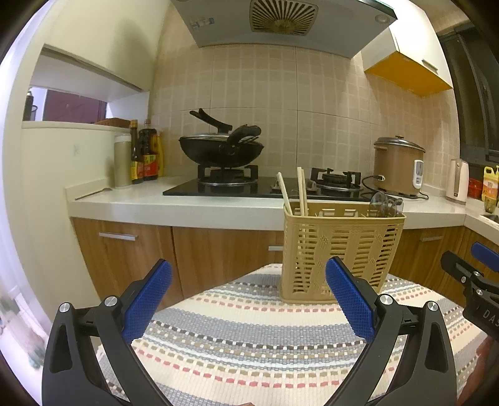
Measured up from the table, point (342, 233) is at 5 inches.
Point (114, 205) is 4 inches above the table.
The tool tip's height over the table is 6 inches.
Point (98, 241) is 0 inches above the table.
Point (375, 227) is 5 inches above the table.
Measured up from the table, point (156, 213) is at 4 inches.
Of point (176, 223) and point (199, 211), point (176, 223) is lower.
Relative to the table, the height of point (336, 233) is 5 inches.
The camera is 9 inches above the table.
